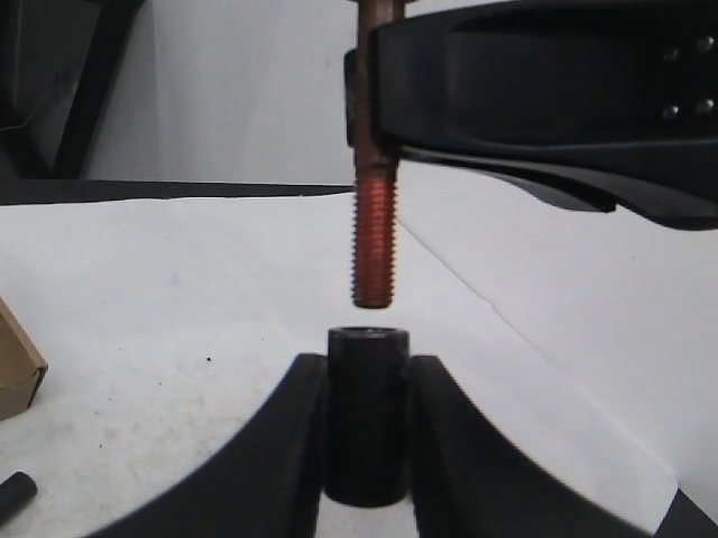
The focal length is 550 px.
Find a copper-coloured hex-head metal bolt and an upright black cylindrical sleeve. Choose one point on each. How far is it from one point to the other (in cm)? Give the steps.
Copper-coloured hex-head metal bolt: at (373, 240), depth ≈ 11.3 cm
Upright black cylindrical sleeve: at (366, 382), depth ≈ 10.7 cm
Difference across the image ≈ 2.8 cm
Depth difference = 11.3 - 10.7 = 0.6 cm
Total distance = sqrt(difference across the image^2 + depth difference^2) = sqrt(2.8^2 + 0.6^2) = 2.9 cm
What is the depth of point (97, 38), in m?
1.336
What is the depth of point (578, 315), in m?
0.758
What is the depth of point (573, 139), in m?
0.111
